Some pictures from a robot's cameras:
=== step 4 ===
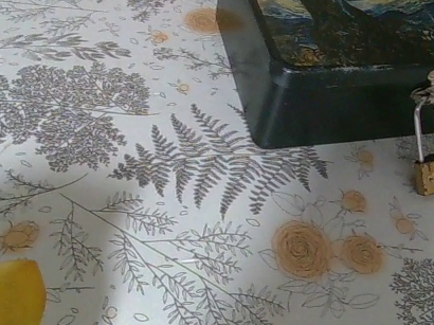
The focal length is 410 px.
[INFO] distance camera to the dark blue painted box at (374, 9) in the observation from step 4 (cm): 29
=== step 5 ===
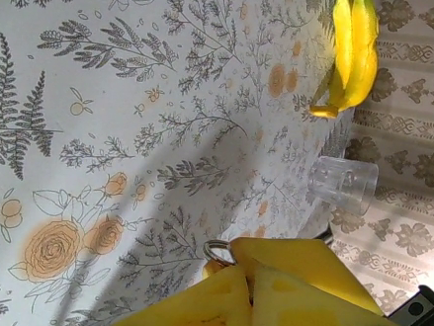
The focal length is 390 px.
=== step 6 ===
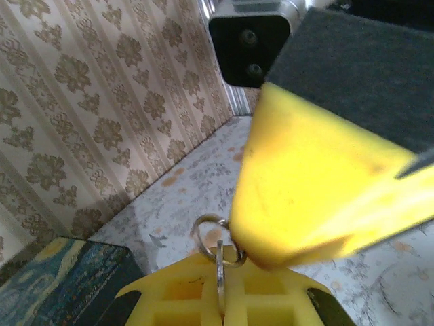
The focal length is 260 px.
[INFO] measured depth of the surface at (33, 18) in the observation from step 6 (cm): 46
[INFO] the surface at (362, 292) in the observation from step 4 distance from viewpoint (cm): 26
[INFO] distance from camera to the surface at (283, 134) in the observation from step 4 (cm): 30
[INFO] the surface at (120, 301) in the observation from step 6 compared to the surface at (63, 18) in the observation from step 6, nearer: surface at (120, 301) in the observation from step 6
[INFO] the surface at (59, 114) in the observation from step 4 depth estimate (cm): 31
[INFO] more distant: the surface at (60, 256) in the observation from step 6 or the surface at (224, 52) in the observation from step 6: surface at (60, 256) in the observation from step 6
